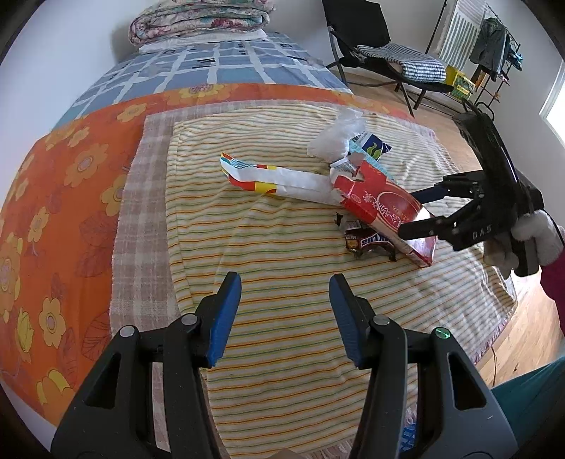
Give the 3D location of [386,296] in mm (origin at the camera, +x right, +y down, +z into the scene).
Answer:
(108, 77, 201)

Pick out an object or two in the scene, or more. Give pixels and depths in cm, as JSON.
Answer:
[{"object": "striped blanket", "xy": [282, 353], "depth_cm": 16.0}, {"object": "colourful paper wrapper", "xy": [268, 178], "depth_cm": 22.4}, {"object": "dark candy wrapper", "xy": [367, 243], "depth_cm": 21.7}]

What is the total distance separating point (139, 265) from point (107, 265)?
0.166 feet

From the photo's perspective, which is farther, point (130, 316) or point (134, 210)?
point (134, 210)

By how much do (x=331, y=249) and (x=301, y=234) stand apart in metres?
0.04

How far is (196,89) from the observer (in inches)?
15.34

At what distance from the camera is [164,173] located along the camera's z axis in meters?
0.24

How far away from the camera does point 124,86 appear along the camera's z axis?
1.491ft

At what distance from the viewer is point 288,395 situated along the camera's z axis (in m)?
0.14

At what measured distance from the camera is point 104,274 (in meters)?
0.17

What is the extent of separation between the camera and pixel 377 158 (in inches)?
11.52

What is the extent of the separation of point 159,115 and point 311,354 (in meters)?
0.40

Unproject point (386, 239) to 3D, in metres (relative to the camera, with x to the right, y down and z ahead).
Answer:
(0.111, 0.018, 0.219)

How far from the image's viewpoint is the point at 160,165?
24.5 cm

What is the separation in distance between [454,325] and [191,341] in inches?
11.60

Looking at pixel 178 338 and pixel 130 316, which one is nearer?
pixel 178 338

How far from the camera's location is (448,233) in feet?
0.48

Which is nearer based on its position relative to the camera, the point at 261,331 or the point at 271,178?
the point at 261,331
